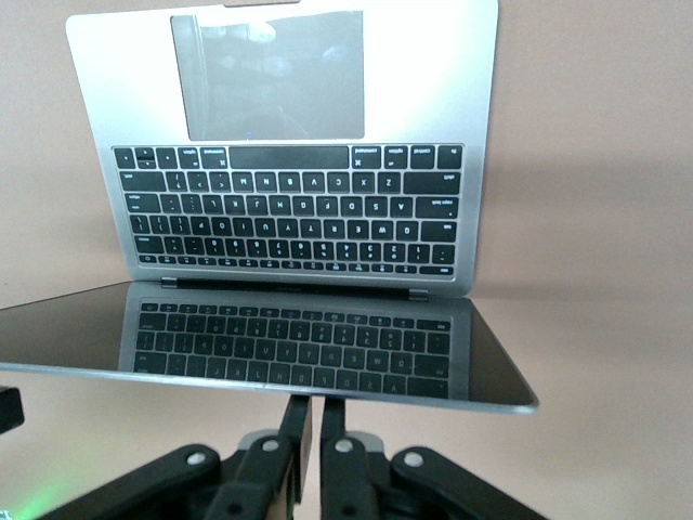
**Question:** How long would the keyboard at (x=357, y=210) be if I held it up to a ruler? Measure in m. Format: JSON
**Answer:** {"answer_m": 0.270}

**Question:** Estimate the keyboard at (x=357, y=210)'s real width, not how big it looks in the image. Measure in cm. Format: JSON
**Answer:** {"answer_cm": 10.0}

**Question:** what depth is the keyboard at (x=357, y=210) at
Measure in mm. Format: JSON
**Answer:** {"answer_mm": 321}

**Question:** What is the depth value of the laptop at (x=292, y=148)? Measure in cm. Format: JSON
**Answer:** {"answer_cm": 31.0}

